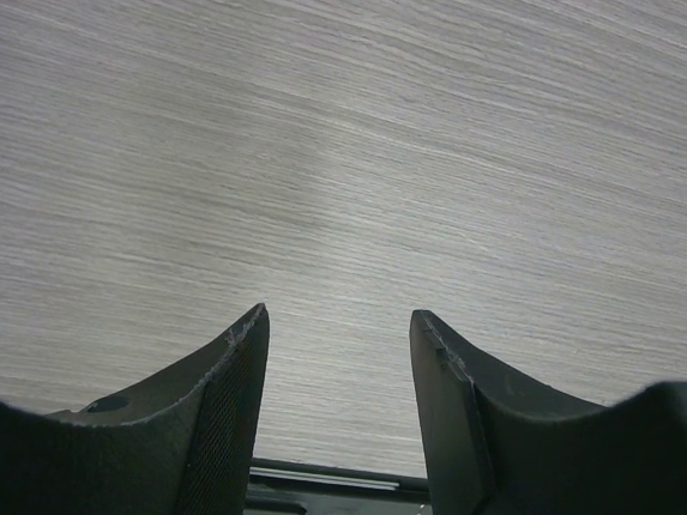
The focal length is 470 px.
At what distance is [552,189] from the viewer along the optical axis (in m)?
0.303

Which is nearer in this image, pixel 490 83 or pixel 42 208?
pixel 42 208

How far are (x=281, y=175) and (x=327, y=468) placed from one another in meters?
0.200

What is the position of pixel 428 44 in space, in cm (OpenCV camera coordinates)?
(5.0, -12.4, 27.2)

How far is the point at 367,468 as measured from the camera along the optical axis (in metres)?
0.326

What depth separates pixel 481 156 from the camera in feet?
0.954

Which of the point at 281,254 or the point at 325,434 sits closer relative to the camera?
the point at 281,254

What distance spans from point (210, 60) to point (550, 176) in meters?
0.218

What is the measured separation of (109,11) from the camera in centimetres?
24.5

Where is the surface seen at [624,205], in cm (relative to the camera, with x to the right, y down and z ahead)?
(19.1, -3.5, 31.3)

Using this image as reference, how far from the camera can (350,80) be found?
0.885 feet

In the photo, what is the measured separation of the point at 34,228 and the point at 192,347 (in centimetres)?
11.0

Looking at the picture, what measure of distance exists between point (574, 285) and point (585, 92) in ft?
0.416

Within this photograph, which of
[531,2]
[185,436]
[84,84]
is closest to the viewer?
[185,436]

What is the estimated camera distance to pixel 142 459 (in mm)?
55

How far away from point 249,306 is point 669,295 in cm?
29.8

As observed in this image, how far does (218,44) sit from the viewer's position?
256mm

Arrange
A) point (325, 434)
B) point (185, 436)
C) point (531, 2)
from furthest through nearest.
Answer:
point (325, 434), point (531, 2), point (185, 436)

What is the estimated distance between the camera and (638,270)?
325mm

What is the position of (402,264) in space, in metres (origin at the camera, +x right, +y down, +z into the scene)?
(0.037, 0.004, 0.297)

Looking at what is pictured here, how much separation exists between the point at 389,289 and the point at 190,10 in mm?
194

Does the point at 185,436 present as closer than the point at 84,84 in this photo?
Yes

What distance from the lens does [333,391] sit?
0.309 meters
